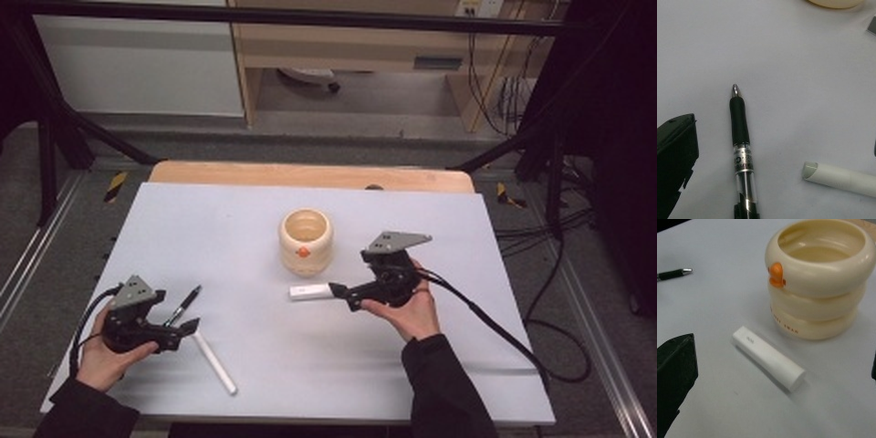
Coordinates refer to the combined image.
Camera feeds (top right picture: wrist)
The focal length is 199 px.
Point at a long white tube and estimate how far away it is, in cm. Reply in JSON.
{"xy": [855, 181], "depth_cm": 12.3}
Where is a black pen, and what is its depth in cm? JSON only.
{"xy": [741, 146], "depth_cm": 13.1}
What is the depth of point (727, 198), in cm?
12.2
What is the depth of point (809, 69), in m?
0.188
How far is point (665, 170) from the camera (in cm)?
6.6
